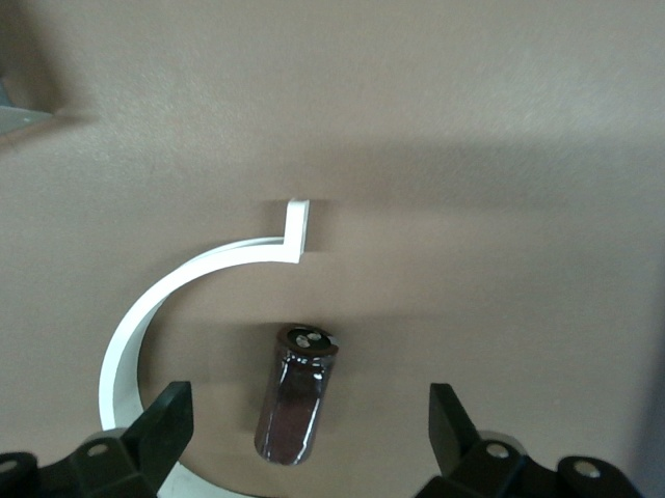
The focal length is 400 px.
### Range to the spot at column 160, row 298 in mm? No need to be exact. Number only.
170

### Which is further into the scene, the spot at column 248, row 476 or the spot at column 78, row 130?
spot at column 248, row 476

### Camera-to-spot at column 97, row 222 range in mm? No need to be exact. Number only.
186

